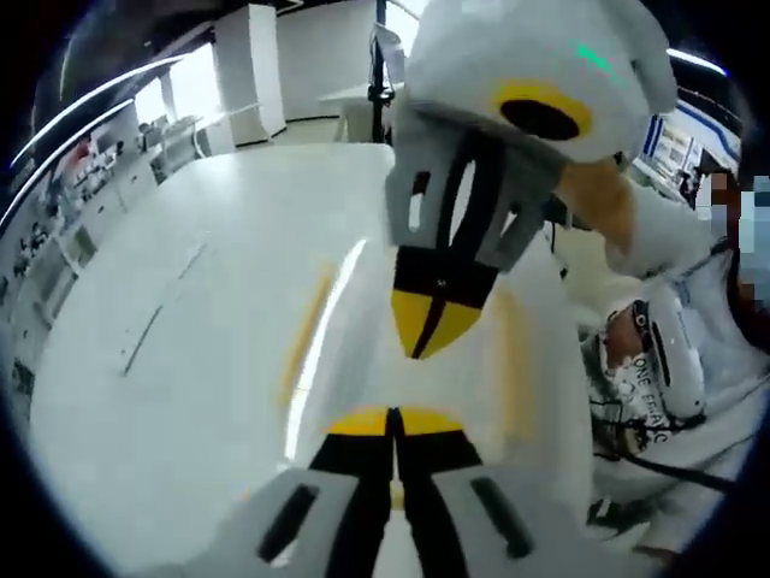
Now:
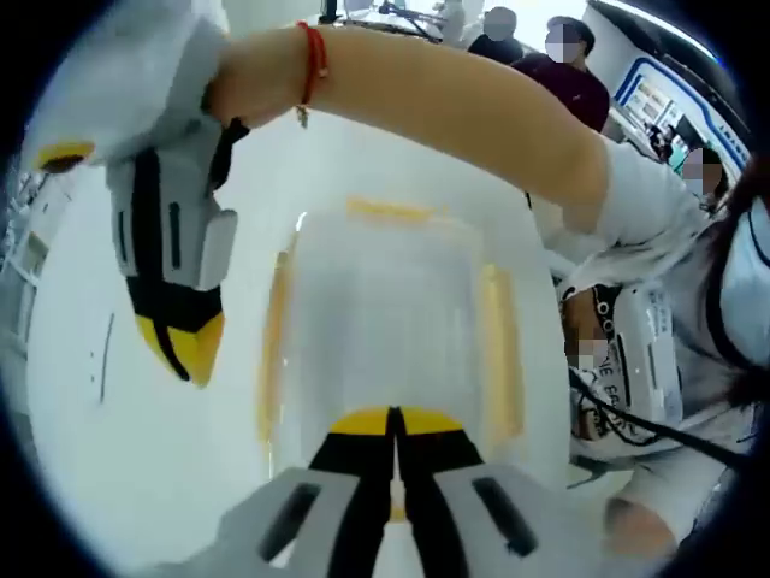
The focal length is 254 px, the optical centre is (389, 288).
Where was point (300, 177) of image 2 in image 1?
[354, 223]
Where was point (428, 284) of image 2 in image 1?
hidden
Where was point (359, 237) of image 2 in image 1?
hidden
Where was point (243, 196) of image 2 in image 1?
[303, 232]
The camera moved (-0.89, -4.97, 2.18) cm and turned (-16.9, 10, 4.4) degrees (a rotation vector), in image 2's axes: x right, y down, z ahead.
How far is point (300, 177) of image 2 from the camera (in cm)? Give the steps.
Same point in image 1: (354, 223)
Lens distortion: too large to triangulate
Depth by eye: about 28.4 cm
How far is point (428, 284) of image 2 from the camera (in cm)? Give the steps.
Same point in image 1: hidden, so can't triangulate
Depth by eye: about 24.6 cm
